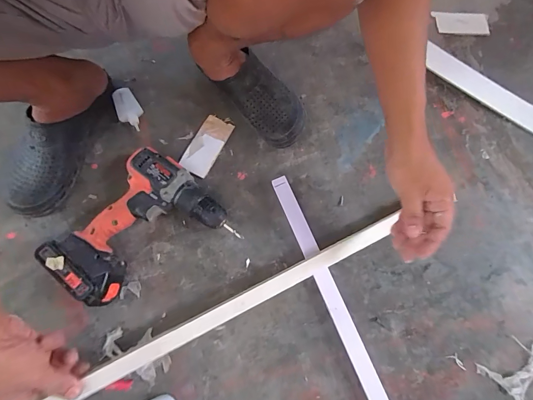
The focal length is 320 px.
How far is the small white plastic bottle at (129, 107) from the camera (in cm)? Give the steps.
Edges: (115, 90), (140, 130)
Actual size ≈ 8.8 cm
Size in the image = √((140 − 115)² + (130 − 90)²) = 47 px
Distance = focal length × actual size / size in the image = 320 × 8.8 / 47 = 59.9 cm
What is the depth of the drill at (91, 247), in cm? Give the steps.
Edges: (75, 299), (196, 179)
Actual size ≈ 26.6 cm
Size in the image = √((196 − 75)² + (299 − 179)²) = 170 px
Distance = focal length × actual size / size in the image = 320 × 26.6 / 170 = 50.1 cm
